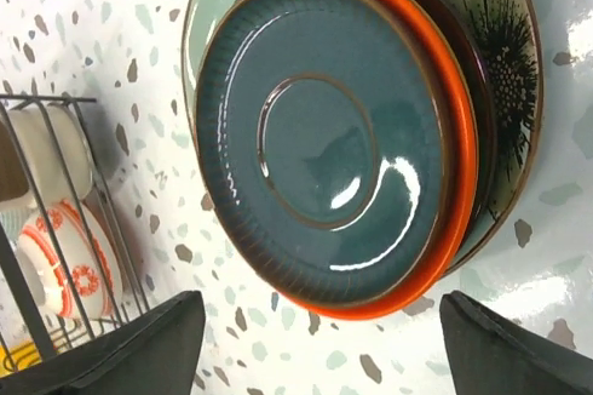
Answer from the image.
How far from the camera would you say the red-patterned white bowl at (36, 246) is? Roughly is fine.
15 inches
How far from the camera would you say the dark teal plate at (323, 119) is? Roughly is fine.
8 inches
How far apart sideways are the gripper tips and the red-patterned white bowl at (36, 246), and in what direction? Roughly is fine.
left by 9 inches
